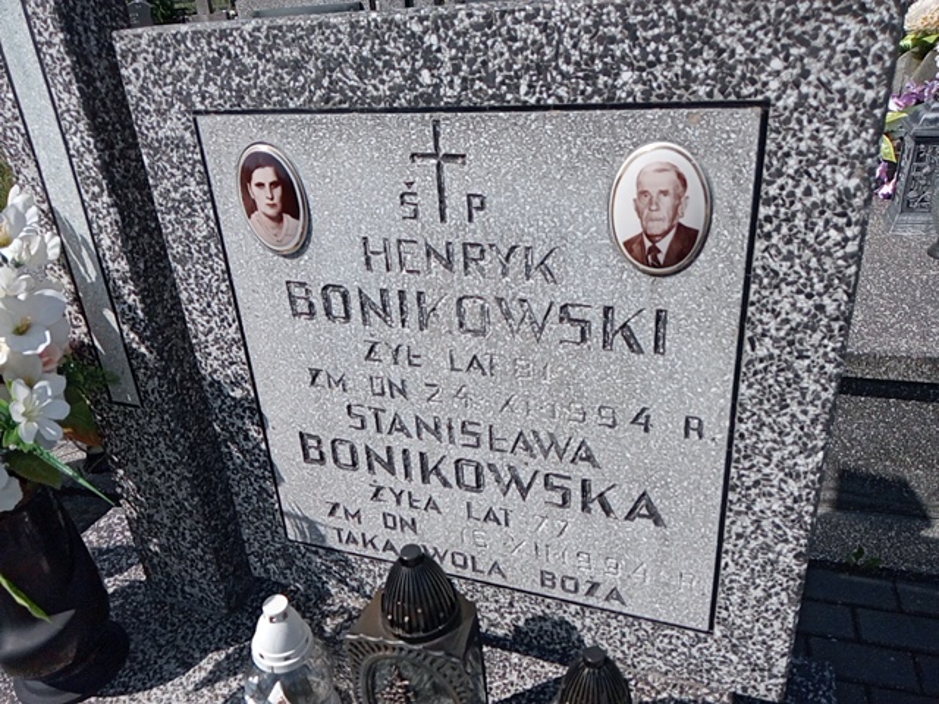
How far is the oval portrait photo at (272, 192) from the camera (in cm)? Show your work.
Edges: (255, 144), (292, 255)
Physical size: about 11.4 cm
Apparent size = sqrt((292 - 255)^2 + (255 - 144)^2) = 117 px
Focal length: about 760 px
Distance = focal length * physical size / apparent size = 760 * 11.4 / 117 = 74.1 cm
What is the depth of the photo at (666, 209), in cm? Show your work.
Edges: (660, 142), (660, 276)
Physical size: about 10.7 cm
Apparent size = 276 - 142 = 134 px
Distance = focal length * physical size / apparent size = 760 * 10.7 / 134 = 60.7 cm
